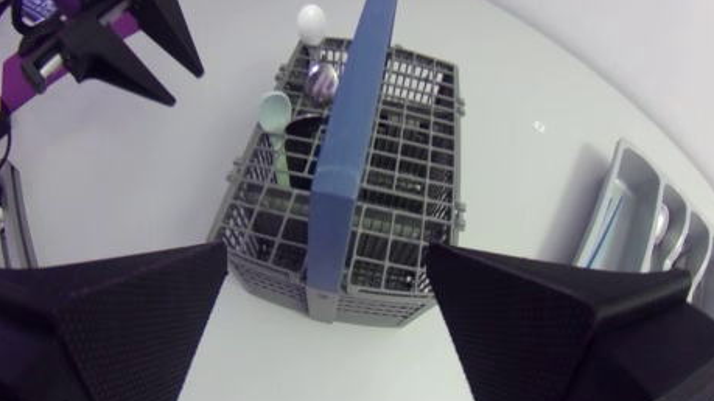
Q1. the depth at the drawer organizer at (633, 201)? Measure in millimetres. No need to be exact. Don't use digits.
A1. Three hundred eighty-six millimetres.

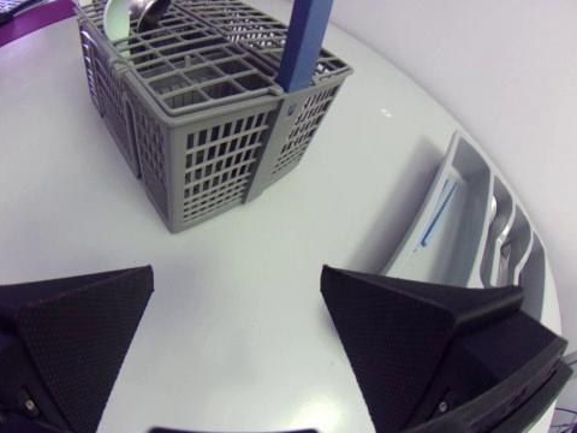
Q2. the depth at the organizer at (468, 229)? Measure in millimetres. No need to be exact. Don't use digits.
A2. Two hundred ninety-five millimetres.

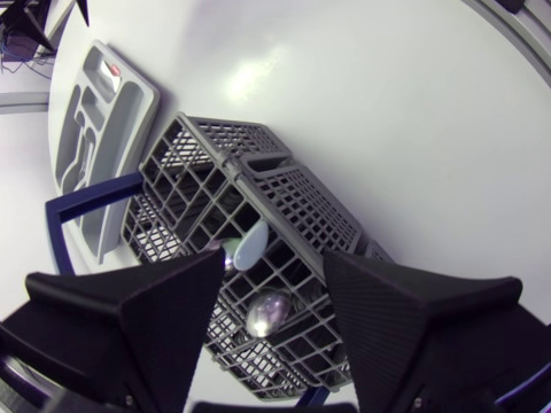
Q3. the depth at the metal spoon at (269, 312)? Measure in millimetres. No need to be exact. Don't use digits.
A3. One hundred thirty-six millimetres.

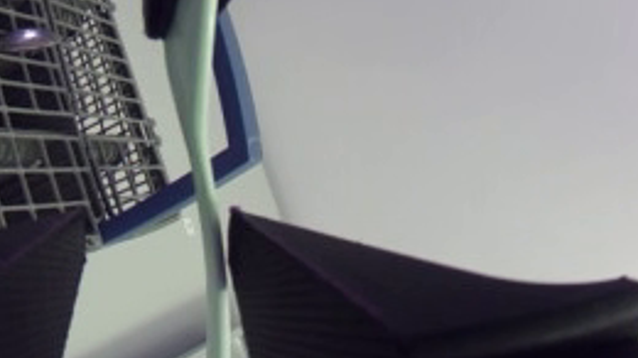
Q4. the depth at the spot at (474, 42)? Measure in millimetres. No need to be exact. Don't use digits.
A4. Seven hundred fifty-five millimetres.

